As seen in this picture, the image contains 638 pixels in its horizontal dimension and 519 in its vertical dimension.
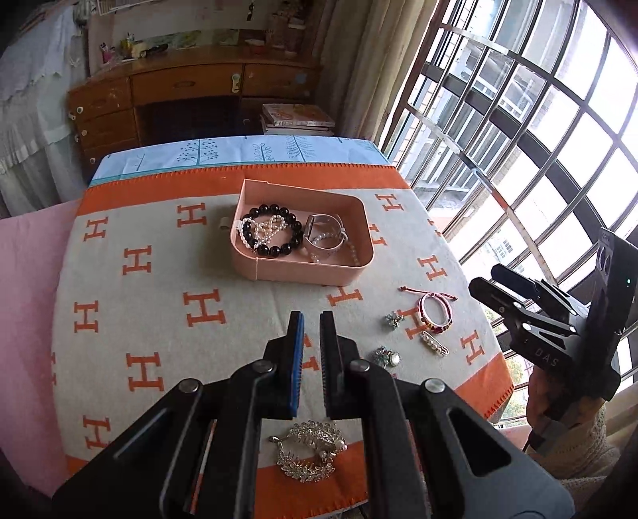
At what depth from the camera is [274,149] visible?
1.543 feet

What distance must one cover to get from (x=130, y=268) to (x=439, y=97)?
0.98m

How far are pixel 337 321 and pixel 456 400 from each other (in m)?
0.24

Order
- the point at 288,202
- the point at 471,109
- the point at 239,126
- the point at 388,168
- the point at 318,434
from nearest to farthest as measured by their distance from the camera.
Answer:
the point at 318,434
the point at 288,202
the point at 388,168
the point at 471,109
the point at 239,126

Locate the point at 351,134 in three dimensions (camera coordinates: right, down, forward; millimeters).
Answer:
(132, -400, 771)

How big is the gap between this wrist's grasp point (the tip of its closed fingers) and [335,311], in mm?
172

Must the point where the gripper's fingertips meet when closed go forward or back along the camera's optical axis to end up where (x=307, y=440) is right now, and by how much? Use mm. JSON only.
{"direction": "forward", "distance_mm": 65}

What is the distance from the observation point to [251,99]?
902mm

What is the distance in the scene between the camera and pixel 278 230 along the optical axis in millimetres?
336

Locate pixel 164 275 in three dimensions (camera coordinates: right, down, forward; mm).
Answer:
(-187, 31, 268)

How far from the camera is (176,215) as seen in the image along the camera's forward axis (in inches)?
12.73

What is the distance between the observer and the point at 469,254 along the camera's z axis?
0.66m

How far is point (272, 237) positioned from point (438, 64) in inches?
36.66

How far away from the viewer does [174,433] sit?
4.2cm

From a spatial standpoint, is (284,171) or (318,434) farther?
(284,171)

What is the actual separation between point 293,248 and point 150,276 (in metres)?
0.20

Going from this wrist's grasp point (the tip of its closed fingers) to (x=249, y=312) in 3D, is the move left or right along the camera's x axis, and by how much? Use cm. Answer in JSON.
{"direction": "left", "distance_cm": 7.2}

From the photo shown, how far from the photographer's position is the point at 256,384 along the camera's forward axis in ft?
0.22

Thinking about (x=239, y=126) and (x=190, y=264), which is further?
(x=239, y=126)

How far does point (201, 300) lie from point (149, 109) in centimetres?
106.4

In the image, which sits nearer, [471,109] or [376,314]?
[376,314]

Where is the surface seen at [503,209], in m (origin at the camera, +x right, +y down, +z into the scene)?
(0.523, -0.112, 0.516)

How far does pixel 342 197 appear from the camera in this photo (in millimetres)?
357

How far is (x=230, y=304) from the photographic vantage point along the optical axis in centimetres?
27.1

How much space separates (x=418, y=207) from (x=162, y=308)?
47.2 cm

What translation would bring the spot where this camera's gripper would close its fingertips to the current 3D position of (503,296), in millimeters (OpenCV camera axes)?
(150, 1, 18)

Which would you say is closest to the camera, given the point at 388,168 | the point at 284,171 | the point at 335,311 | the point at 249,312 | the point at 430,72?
the point at 249,312
